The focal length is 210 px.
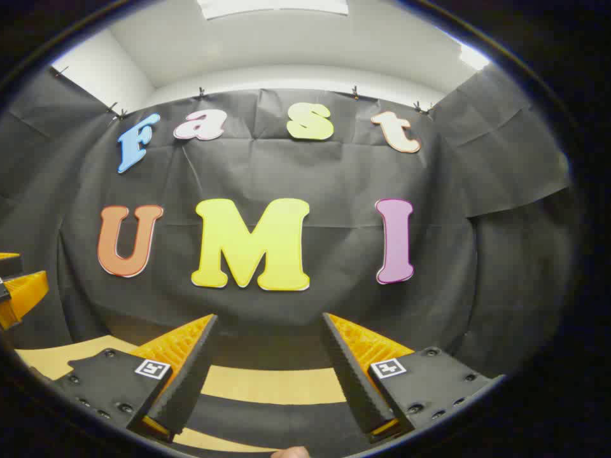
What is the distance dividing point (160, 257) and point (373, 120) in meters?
1.29

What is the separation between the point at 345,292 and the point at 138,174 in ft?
3.45

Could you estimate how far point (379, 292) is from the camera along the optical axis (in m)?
0.69

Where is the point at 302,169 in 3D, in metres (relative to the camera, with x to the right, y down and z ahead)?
(-0.005, -0.274, 0.809)

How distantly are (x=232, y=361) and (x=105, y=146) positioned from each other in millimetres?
1482

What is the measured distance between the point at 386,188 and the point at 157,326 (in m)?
1.10

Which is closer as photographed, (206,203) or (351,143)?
(206,203)

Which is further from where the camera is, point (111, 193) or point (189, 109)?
point (189, 109)

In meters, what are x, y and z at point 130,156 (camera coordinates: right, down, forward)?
(-0.876, -0.450, 0.714)

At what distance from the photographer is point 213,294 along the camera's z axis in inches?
24.02

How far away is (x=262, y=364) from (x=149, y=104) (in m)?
2.26

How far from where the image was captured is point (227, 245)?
0.66 m

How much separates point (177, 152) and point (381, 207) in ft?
3.01

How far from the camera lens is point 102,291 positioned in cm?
50.7

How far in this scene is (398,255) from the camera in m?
0.72

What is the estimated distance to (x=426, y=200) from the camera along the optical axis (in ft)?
2.63

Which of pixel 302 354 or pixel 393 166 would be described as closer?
pixel 302 354

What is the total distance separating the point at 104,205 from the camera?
62.1 cm

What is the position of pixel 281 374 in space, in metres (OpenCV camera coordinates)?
(-0.055, 0.579, 0.552)

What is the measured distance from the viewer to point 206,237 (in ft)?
2.15

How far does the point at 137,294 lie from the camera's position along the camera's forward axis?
1.780 feet
